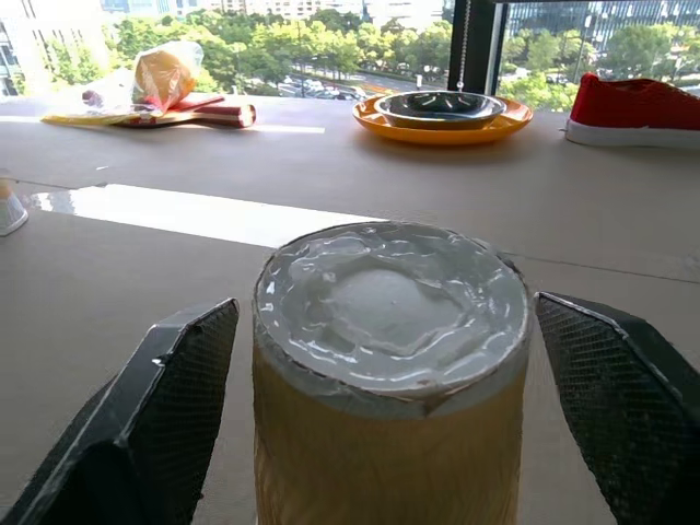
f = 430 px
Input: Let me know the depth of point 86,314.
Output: 8.6 in
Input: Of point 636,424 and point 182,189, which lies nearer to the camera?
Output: point 636,424
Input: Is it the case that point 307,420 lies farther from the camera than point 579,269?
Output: nope
